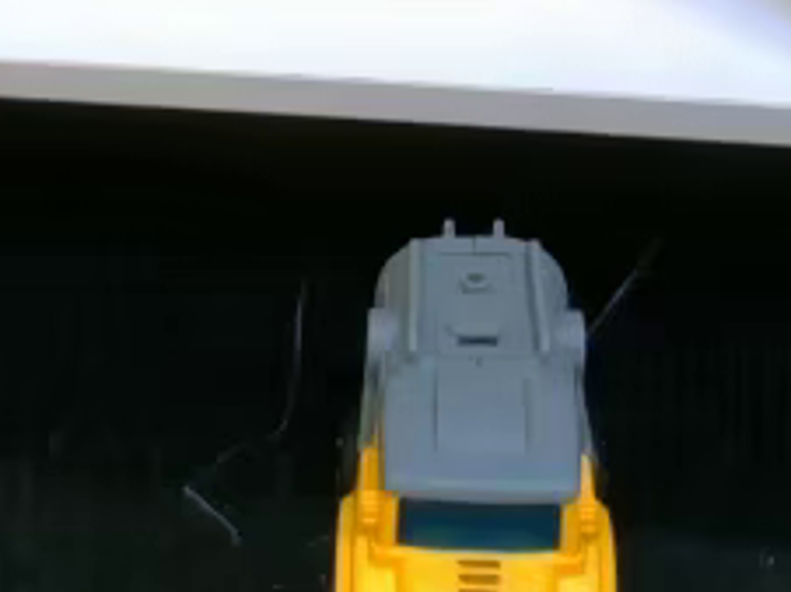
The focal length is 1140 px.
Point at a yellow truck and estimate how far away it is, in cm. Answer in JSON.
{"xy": [474, 586], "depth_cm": 21.8}
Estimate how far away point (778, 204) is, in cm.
40.5
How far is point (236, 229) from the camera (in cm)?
39.9
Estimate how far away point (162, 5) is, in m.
0.34
